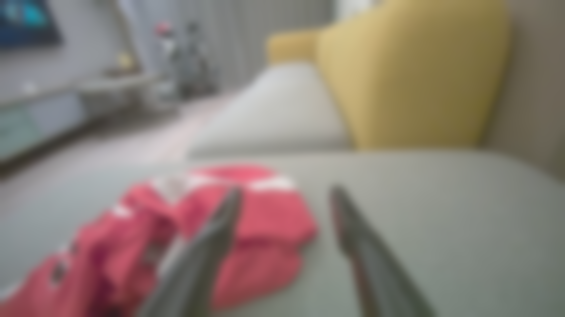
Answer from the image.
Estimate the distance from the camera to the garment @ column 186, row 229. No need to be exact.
Around 194 millimetres.
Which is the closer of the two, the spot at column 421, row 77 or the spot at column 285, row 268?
the spot at column 285, row 268
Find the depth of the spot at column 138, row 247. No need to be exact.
It's 178 millimetres away.
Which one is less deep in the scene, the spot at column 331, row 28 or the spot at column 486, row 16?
It's the spot at column 486, row 16.
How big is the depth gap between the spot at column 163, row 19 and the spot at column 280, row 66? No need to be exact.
906 millimetres farther.
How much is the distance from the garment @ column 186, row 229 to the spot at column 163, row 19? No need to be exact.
That's roughly 4419 millimetres.
